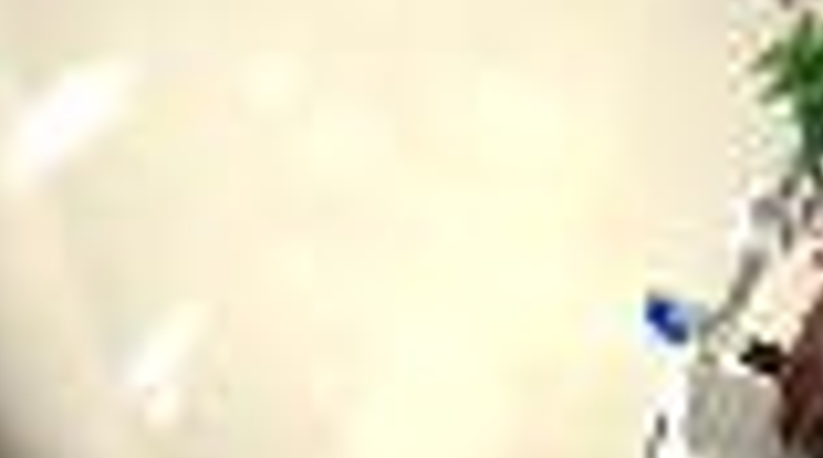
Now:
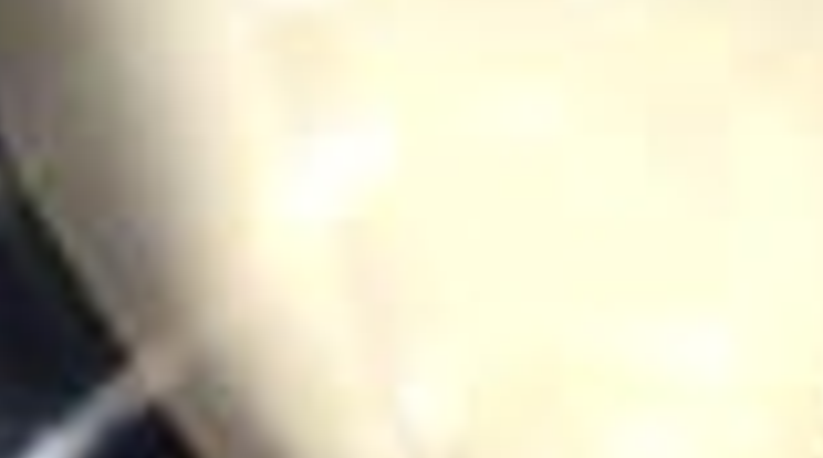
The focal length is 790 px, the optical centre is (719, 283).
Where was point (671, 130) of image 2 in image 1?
[425, 55]
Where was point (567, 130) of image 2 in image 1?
[314, 54]
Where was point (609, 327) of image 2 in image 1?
[351, 273]
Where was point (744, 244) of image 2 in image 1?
[496, 179]
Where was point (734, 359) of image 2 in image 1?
[483, 303]
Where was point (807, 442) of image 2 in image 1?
[550, 407]
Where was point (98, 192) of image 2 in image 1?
out of view
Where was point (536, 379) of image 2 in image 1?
[272, 335]
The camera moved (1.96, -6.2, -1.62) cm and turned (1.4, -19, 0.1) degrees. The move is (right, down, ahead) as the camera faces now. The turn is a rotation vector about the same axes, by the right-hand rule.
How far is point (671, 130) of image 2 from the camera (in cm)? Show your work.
In image 1: (425, 55)
Lens distortion: too large to triangulate
Depth ~ 104.4 cm
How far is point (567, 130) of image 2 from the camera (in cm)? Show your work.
In image 1: (314, 54)
Lens distortion: too large to triangulate
Depth ~ 111.6 cm
